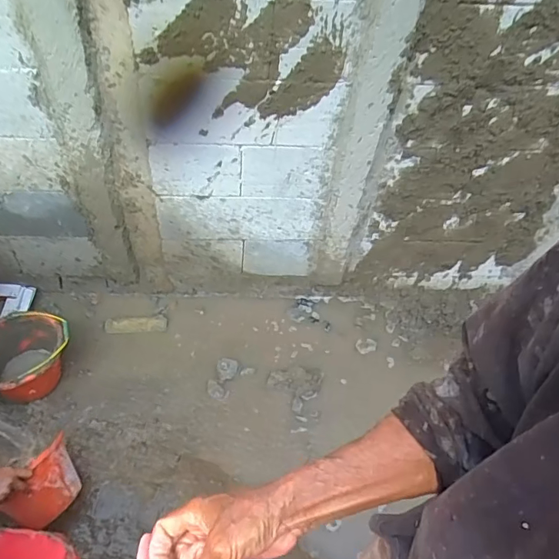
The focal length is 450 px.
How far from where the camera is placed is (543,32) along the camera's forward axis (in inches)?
49.05

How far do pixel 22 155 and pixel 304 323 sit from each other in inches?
44.43

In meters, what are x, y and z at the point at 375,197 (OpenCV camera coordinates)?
(0.322, -0.275, 1.529)

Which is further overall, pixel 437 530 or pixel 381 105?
pixel 381 105

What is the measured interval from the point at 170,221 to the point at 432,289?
1.11 m

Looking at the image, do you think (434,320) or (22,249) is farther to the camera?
(434,320)

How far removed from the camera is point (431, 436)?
1.405 ft

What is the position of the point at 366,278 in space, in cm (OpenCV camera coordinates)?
(34.7, -0.5, 183.4)

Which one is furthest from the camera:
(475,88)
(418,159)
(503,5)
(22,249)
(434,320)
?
(434,320)

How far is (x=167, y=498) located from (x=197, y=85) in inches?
45.70

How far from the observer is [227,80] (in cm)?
119.7

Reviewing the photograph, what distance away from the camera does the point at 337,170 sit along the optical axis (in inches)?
56.50

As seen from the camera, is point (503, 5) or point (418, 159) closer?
point (503, 5)

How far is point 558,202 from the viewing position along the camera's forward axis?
1652 mm

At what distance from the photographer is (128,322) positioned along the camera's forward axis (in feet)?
5.51

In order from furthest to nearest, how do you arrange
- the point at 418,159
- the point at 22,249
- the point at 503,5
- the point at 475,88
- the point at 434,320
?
the point at 434,320 > the point at 22,249 > the point at 418,159 > the point at 475,88 > the point at 503,5

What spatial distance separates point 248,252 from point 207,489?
0.80m

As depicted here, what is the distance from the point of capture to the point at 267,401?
5.136 ft

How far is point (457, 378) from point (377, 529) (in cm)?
25.3

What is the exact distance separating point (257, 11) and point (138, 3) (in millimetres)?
282

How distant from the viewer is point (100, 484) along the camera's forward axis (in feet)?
4.32

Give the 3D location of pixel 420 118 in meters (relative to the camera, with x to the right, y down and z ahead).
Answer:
(0.416, -0.475, 1.342)

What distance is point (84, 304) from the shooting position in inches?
69.37
